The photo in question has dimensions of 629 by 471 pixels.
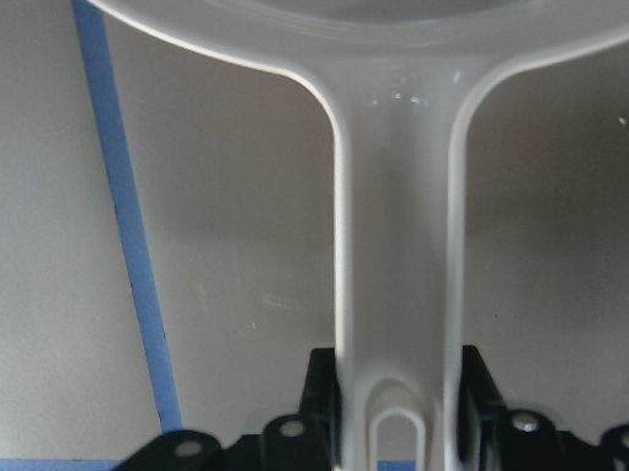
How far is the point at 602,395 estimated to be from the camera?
221 millimetres

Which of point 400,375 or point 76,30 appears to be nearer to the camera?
point 400,375

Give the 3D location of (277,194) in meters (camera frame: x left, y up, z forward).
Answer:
(0.013, 0.015, 0.211)

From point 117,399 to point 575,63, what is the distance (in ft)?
0.723

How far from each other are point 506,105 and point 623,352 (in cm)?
10.7

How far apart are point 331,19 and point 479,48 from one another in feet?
0.167

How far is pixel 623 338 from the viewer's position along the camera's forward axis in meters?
0.212

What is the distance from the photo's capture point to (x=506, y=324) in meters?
0.216

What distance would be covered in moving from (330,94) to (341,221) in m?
0.033

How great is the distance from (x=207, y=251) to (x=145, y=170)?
0.037m

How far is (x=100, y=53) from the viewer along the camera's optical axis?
202 mm

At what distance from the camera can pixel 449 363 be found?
0.150m

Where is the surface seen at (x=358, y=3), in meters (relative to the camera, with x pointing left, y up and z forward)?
(-0.014, 0.075, 0.187)

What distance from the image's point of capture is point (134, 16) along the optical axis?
0.157 meters

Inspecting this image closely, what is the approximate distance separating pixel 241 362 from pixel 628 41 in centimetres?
18.2

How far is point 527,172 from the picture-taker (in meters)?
0.197

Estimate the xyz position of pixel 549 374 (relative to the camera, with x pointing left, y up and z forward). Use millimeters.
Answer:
(-93, -55, 221)

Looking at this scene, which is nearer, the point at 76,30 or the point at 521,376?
the point at 76,30

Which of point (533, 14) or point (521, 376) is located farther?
point (521, 376)

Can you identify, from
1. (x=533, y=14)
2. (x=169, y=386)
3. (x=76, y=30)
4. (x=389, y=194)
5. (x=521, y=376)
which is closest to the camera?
(x=389, y=194)

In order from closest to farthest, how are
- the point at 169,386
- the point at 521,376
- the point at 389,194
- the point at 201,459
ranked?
the point at 201,459 → the point at 389,194 → the point at 521,376 → the point at 169,386

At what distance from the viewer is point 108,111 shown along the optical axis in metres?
0.209

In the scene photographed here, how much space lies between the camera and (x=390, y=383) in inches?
6.15
